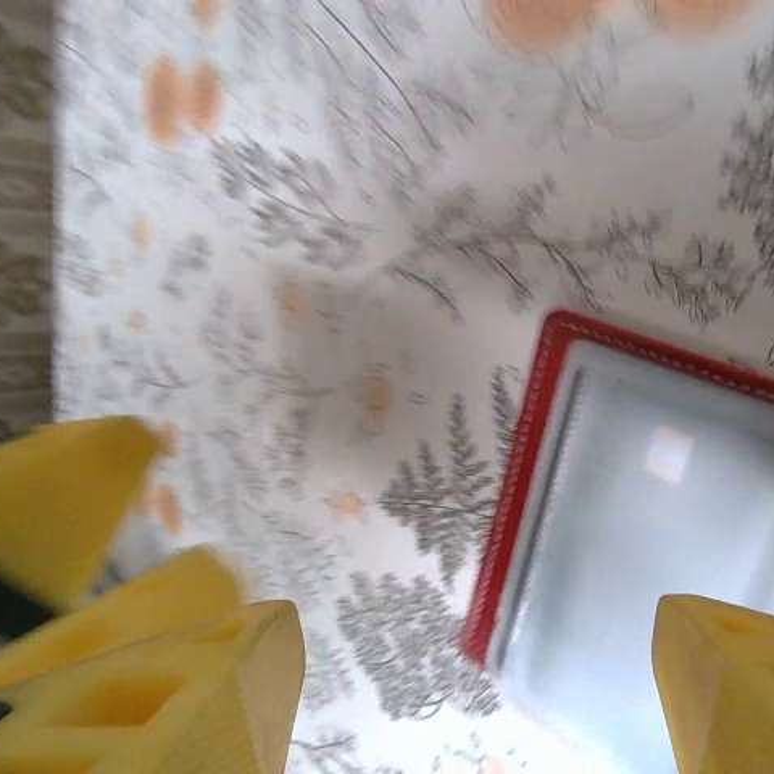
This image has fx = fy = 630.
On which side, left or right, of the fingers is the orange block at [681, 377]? I'd need a view that shows the orange block, and this one doesn't.
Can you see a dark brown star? No.
